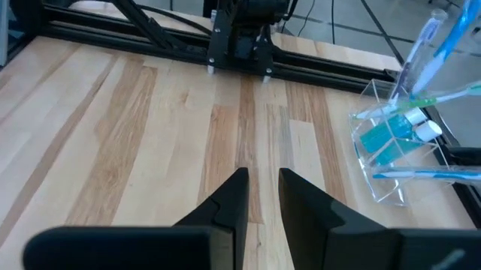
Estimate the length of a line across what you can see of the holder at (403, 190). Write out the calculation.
True size ≈ 19.9 cm
Edges: (366, 87), (419, 199)
Apparent size = √((419 − 366)² + (199 − 87)²) = 124 px
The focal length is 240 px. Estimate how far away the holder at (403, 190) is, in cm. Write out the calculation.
Distance from the camera = focal length × true size / apparent size = 240 × 19.9 / 124 = 38.5 cm
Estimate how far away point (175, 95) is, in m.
0.402
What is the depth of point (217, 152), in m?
0.348
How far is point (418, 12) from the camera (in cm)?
353.9
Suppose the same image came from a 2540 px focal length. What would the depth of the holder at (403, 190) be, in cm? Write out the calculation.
Distance from the camera = focal length × true size / apparent size = 2540 × 19.9 / 124 = 407.6 cm
